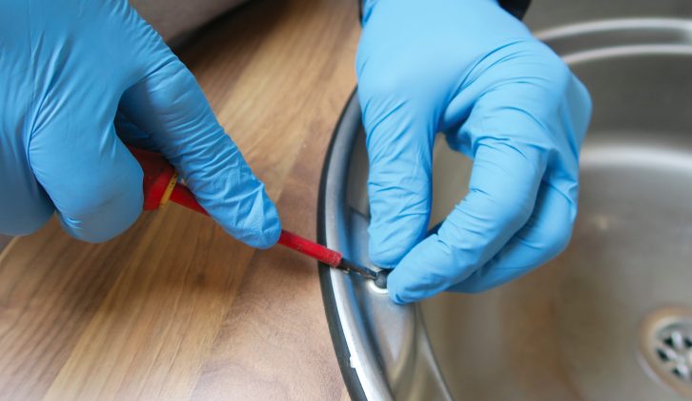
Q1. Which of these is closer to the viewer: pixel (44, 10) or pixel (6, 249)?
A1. pixel (44, 10)

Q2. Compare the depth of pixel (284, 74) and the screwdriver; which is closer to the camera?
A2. screwdriver

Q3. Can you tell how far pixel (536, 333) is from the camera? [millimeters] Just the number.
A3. 366

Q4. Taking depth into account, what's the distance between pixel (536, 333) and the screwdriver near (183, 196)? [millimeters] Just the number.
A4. 209

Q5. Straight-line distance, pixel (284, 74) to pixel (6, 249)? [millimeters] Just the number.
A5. 153

